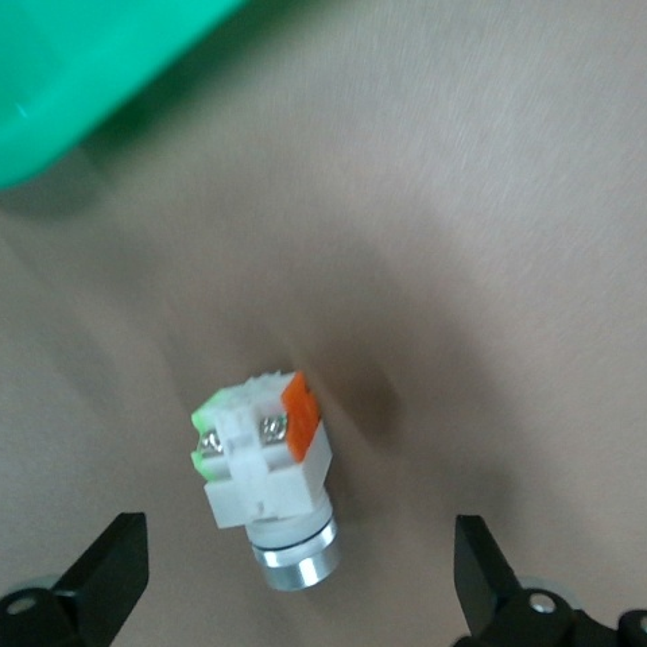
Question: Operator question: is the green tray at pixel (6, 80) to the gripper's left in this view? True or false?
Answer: true

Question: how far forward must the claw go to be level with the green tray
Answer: Approx. 6 mm.

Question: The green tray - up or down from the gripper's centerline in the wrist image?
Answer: Should be up.

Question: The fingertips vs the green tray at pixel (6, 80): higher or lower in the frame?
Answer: In the frame, the fingertips appear lower than the green tray at pixel (6, 80).

